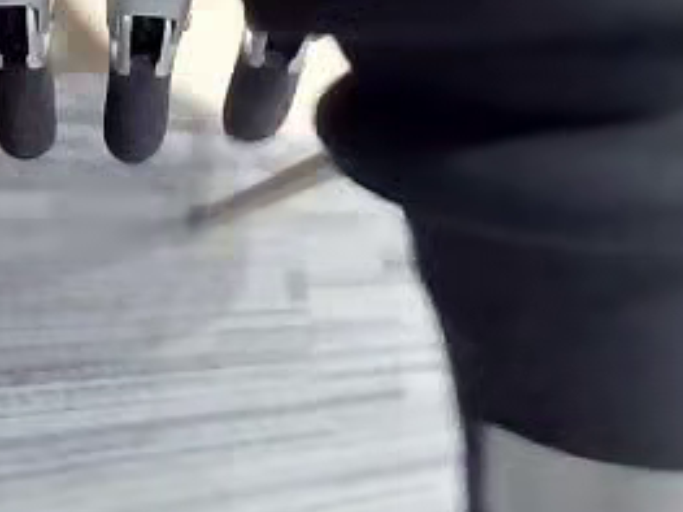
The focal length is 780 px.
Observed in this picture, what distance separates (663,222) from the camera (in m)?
0.080

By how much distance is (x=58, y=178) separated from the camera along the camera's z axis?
25.25 inches

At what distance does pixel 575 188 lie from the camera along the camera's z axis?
80 mm

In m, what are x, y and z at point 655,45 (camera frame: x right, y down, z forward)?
(0.025, -0.017, 0.070)

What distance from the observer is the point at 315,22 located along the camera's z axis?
0.078m

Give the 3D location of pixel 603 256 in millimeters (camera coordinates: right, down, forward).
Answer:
(25, 0, 86)

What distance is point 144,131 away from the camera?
0.158 meters

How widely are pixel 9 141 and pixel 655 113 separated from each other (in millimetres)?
123

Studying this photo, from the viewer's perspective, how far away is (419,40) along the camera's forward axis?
0.075 metres

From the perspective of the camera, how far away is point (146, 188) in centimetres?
69.8

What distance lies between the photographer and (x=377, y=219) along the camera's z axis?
2.807 ft

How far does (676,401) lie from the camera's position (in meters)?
0.098

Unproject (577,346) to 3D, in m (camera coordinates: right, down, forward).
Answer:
(0.026, 0.010, 0.098)
